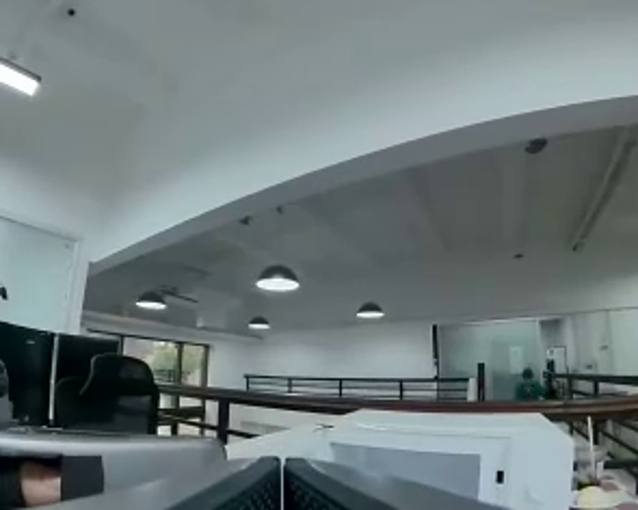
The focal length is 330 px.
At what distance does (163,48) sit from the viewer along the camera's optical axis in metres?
2.491

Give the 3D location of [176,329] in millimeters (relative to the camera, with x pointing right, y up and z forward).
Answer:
(-2704, -1372, 5717)

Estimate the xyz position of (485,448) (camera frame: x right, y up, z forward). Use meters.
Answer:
(0.274, -0.298, 0.440)

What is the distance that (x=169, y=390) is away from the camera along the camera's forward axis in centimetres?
186.7

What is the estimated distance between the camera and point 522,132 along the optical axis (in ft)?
4.525

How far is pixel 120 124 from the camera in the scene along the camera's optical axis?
10.298 ft

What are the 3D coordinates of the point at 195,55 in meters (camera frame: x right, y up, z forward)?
(-1.042, 1.801, 2.615)

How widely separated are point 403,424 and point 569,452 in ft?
0.960

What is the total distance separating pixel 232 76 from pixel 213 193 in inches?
45.72

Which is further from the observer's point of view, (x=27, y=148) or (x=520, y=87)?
(x=27, y=148)

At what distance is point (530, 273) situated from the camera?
5038 mm

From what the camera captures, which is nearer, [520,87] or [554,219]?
[520,87]

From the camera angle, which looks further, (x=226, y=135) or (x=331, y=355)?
(x=331, y=355)

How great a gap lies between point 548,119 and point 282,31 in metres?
2.094

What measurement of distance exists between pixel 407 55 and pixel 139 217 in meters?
2.414

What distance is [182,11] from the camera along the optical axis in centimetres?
224.3

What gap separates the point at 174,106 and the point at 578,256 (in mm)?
6067

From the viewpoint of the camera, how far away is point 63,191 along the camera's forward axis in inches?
111.06

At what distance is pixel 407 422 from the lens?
57.9 centimetres

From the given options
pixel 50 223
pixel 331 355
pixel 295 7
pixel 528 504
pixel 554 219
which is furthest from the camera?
pixel 331 355

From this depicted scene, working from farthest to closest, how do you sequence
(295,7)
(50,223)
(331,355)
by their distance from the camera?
(331,355) > (50,223) > (295,7)

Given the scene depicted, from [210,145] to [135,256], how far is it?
1.273 m

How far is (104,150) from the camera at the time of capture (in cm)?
328.5
